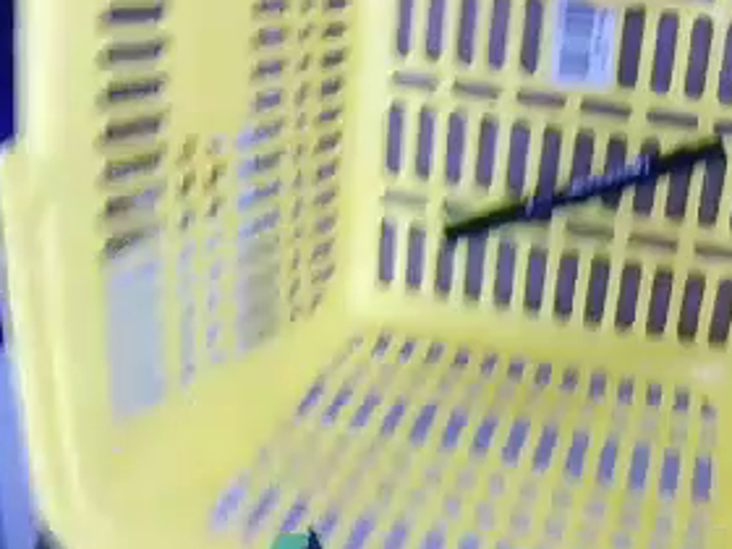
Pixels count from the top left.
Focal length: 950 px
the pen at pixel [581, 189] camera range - 38.0 cm.
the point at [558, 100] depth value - 38.1 cm.
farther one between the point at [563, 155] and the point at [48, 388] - The point at [563, 155].
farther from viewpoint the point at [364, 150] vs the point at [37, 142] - The point at [364, 150].
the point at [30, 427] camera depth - 29.0 cm.
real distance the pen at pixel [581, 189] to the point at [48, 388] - 22.2 cm.
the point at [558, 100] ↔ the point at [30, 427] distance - 24.0 cm.
